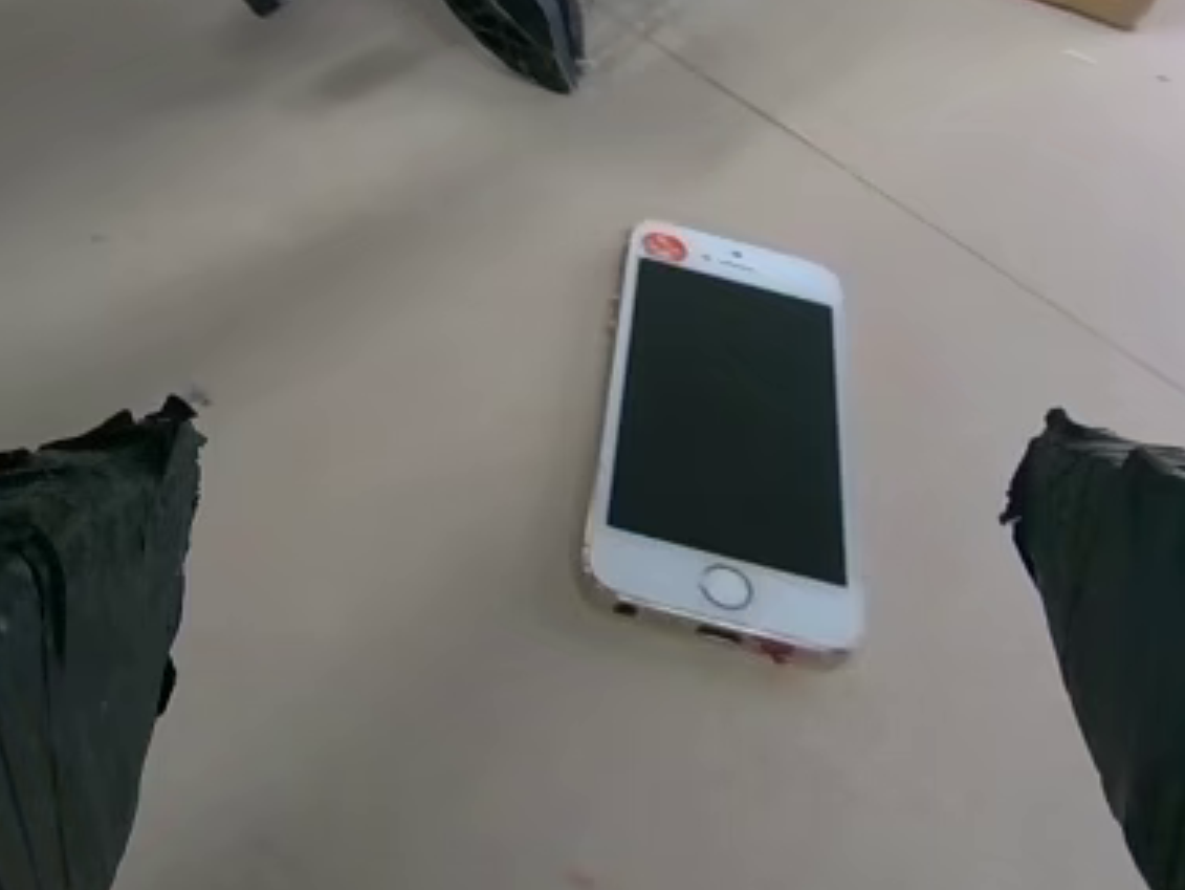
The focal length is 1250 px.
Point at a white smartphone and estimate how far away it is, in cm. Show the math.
Position in the image: (721, 498)
Edge pixels: (604, 424), (846, 459)
Span in the image = sqrt((846 - 604)**2 + (459 - 424)**2) = 245 px
Physical span ~ 5.3 cm
Distance from the camera = focal length * physical span / span in the image = 1250 * 5.3 / 245 = 27.0 cm
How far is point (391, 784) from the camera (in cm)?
19.6
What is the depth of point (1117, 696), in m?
0.09
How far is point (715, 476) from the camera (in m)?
0.25
